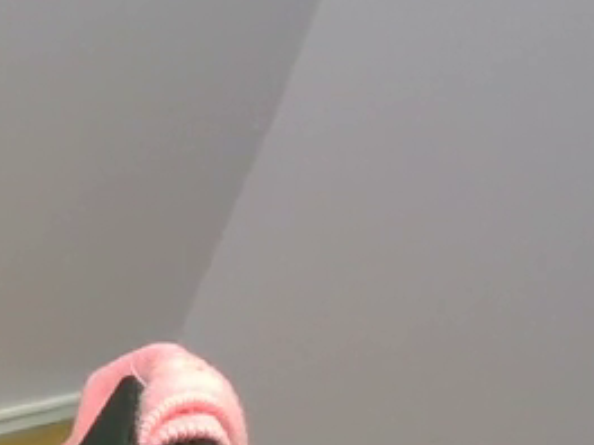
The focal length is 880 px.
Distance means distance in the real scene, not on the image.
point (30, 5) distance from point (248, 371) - 46.1 cm
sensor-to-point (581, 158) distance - 66.6 cm
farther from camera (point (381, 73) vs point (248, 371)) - point (248, 371)
